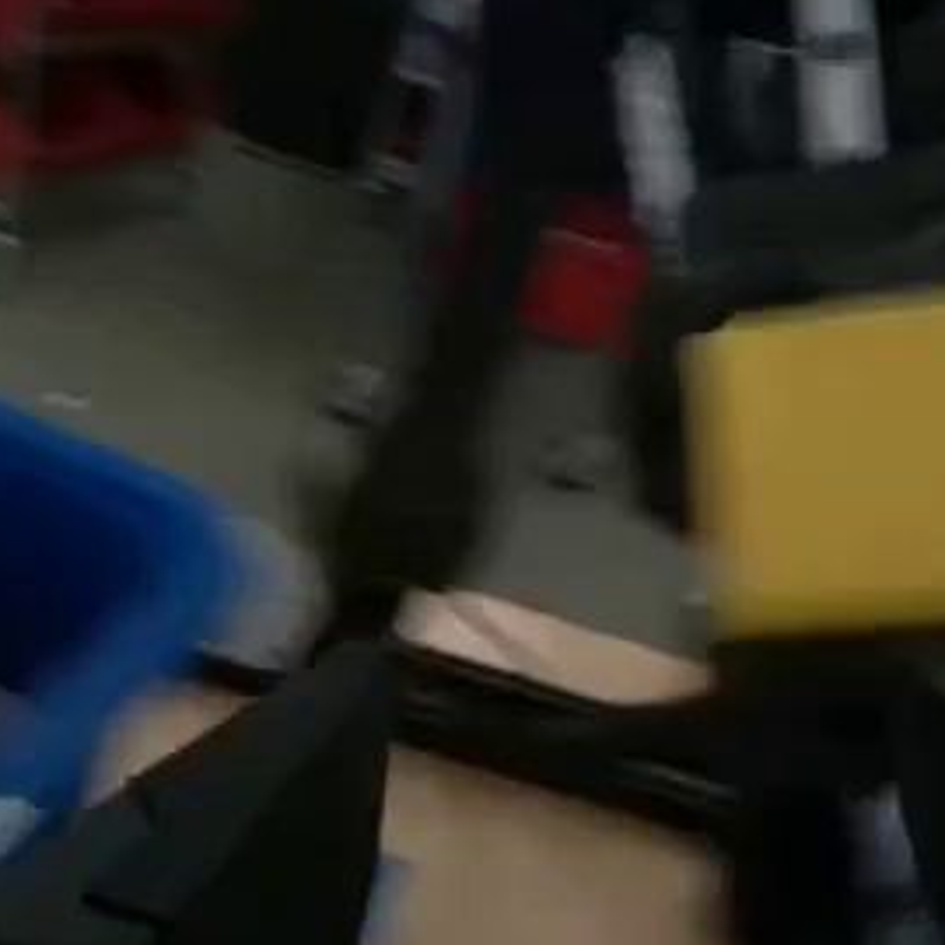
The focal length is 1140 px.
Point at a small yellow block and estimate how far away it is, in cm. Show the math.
Location: (862, 400)
Endpoints: (851, 301), (884, 628)
Span in the image = √((884 - 851)² + (628 - 301)²) = 329 px
Real span ≈ 3.8 cm
Distance = focal length · real span / span in the image = 1140 · 3.8 / 329 = 13.2 cm
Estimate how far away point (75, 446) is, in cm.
40.3
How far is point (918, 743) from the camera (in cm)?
9.9
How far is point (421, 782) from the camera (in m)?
0.616
